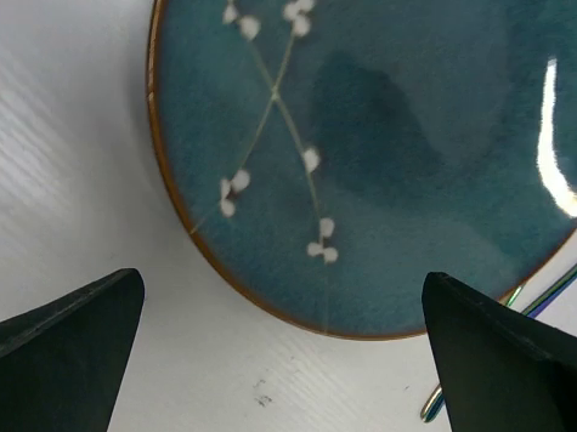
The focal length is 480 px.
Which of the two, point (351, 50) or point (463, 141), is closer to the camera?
point (351, 50)

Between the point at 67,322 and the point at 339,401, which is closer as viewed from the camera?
the point at 67,322

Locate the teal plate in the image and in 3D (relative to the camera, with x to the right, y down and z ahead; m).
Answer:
(402,109), at (0.049, -0.046, 0.205)

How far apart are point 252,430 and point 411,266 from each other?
0.120m

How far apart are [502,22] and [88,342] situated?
7.87 inches

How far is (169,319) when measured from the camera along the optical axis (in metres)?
0.212

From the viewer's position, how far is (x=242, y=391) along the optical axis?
23.6cm

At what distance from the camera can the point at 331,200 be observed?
20.5cm

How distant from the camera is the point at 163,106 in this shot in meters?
0.157

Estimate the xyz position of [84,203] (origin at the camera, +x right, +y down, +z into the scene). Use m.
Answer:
(-0.079, -0.005, 0.186)

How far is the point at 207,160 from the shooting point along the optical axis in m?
0.173

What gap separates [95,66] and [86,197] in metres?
0.049

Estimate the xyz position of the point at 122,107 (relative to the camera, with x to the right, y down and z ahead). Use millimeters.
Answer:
(-62, -41, 179)

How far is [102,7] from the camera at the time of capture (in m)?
0.167

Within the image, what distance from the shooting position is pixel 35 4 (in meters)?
0.161

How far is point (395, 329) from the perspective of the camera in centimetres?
21.6

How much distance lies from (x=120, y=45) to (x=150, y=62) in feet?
0.099

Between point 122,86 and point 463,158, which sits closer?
point 122,86
